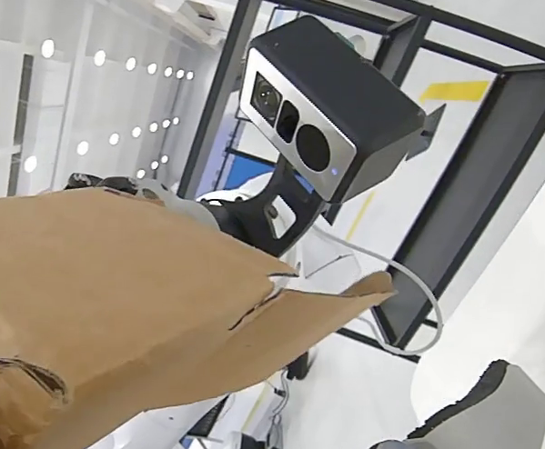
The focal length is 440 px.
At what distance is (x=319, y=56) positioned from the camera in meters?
0.176

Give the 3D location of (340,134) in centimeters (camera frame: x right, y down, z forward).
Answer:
(2.1, -2.8, 16.2)

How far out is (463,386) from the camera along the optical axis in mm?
411

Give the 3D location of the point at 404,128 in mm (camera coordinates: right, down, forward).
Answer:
(41, -30, 165)

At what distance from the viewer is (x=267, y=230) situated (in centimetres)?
25.4

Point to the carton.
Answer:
[57,293]

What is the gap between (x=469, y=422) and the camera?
0.290 feet

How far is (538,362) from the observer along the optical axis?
0.356 m

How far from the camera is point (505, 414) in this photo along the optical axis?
93mm

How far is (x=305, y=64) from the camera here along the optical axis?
0.173 m

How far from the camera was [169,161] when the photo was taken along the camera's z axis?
20.769 feet
